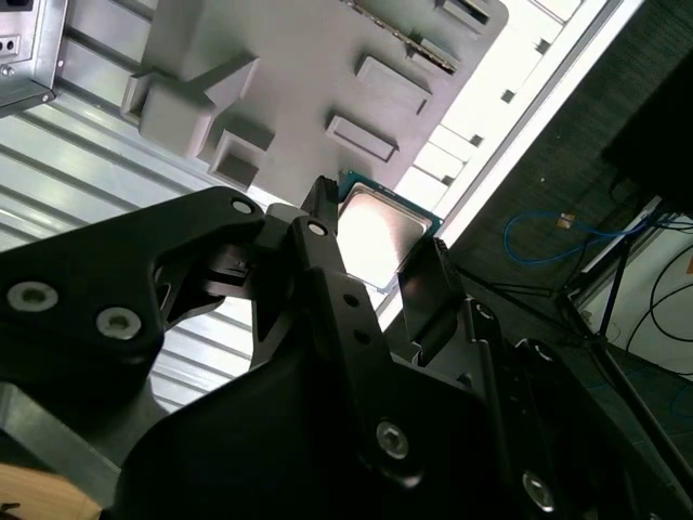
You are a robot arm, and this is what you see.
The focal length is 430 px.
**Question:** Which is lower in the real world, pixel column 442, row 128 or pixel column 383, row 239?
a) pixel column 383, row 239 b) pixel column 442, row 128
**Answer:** b

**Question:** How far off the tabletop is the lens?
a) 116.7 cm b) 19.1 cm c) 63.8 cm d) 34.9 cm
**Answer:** d

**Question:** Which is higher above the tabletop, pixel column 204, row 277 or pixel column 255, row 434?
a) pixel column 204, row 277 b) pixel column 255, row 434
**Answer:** b

